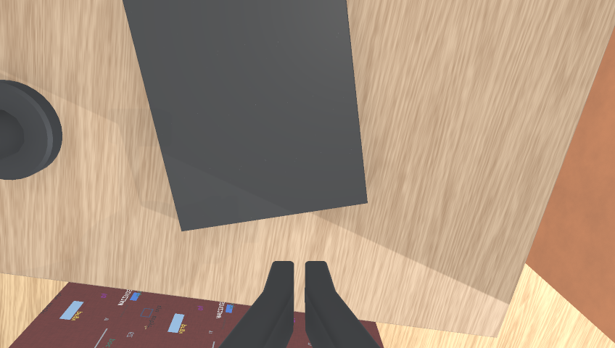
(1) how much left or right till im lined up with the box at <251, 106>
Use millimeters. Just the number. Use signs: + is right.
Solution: -43
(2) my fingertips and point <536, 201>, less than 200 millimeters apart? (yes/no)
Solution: no
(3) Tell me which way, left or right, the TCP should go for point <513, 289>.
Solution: right
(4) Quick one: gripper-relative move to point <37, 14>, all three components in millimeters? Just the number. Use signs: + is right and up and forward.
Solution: (-228, 126, 237)
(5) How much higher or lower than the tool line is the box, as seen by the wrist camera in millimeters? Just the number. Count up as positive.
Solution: 48
